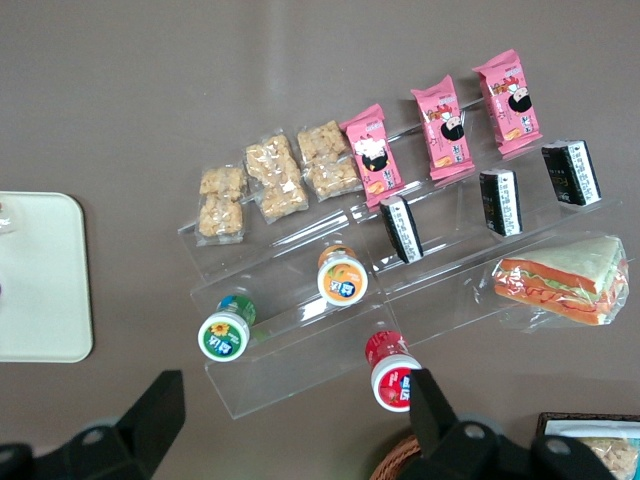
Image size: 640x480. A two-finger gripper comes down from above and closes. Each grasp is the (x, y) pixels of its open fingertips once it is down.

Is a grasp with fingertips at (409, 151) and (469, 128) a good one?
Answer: Yes

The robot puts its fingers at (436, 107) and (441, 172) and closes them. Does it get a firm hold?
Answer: No

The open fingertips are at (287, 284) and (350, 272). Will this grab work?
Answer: No

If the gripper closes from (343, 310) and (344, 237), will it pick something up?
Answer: Yes

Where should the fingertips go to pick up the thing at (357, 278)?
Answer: [[309, 281], [373, 268]]

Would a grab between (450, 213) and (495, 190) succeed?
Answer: No

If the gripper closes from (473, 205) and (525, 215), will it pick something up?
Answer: Yes

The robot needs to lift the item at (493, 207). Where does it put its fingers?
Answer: [[476, 212], [521, 190]]

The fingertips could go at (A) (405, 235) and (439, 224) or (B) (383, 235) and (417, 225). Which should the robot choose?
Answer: B

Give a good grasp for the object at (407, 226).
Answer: [[380, 235], [418, 221]]

